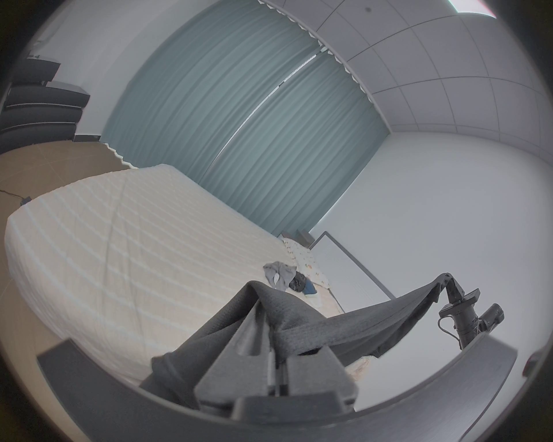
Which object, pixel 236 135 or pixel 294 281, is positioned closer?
pixel 294 281

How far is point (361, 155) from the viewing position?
6.522ft

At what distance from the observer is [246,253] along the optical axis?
1.002 metres

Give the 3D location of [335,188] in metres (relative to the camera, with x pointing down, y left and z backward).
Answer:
(-0.486, -0.895, -2.114)

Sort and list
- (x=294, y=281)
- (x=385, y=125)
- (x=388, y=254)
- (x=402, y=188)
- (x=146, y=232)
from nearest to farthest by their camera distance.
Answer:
(x=146, y=232) → (x=294, y=281) → (x=388, y=254) → (x=402, y=188) → (x=385, y=125)

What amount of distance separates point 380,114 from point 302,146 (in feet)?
4.978

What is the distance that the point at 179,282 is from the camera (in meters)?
0.458

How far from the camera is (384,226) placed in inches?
53.18

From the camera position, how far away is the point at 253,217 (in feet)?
6.613

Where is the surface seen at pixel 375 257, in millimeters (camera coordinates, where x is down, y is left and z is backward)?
(352, -964, -1264)

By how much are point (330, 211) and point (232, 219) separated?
1.512m

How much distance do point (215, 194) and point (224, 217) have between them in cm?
71.8

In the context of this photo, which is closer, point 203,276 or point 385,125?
point 203,276

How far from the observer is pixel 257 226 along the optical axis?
65.12 inches

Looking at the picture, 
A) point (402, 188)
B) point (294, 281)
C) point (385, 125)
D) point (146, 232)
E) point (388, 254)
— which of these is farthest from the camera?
point (385, 125)

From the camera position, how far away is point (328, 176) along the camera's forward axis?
201.5 centimetres

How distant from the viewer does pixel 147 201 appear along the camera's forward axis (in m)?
0.634

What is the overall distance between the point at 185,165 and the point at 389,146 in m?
2.891

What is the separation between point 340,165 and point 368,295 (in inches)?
67.20

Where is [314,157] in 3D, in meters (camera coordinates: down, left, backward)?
(-0.839, -0.521, -1.864)

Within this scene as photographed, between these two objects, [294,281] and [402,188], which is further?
[402,188]

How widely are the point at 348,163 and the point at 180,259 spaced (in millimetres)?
2287

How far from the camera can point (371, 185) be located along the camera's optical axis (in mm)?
1793
